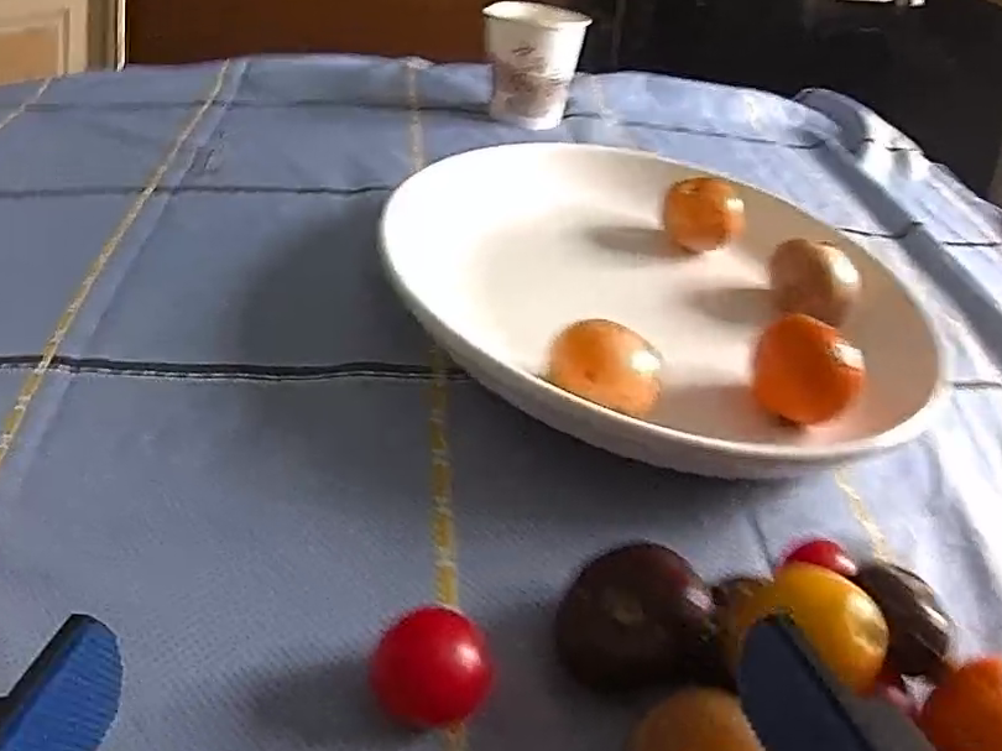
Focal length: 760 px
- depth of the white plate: 363 millimeters.
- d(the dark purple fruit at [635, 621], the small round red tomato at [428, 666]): 55 millimeters.
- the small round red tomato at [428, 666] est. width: 29 millimeters.
